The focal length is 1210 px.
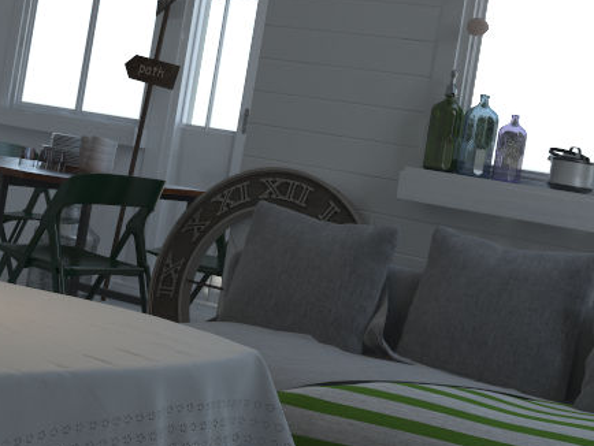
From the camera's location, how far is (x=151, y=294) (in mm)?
5472

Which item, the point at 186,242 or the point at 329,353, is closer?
the point at 329,353

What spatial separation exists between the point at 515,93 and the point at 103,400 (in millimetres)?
2899

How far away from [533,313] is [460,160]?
6.05m

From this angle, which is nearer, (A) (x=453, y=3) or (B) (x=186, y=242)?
(A) (x=453, y=3)

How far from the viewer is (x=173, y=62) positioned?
854 cm

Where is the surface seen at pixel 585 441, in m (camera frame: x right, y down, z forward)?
(0.80, 0.60, 3.42)

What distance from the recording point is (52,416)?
2.33m

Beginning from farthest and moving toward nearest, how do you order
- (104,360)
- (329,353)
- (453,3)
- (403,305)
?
1. (453,3)
2. (403,305)
3. (329,353)
4. (104,360)

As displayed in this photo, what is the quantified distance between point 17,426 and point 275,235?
2.45 m

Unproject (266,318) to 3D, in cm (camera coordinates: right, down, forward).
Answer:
(-11, 35, 452)

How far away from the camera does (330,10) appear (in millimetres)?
5245

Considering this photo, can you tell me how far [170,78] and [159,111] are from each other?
0.34 metres

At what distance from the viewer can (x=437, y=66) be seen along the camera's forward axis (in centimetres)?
497

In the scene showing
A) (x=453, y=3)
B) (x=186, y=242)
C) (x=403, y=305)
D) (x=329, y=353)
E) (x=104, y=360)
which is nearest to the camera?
(x=104, y=360)

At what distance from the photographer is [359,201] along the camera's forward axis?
5140mm

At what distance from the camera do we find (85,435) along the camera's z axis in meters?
2.40

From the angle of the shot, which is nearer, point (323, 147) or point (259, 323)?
point (259, 323)

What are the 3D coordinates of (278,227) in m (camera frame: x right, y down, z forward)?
(-0.07, 0.02, 4.67)

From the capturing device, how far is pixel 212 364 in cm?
274

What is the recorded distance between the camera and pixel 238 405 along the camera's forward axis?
292 centimetres

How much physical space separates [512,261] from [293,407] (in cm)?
110

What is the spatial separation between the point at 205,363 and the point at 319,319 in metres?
1.72
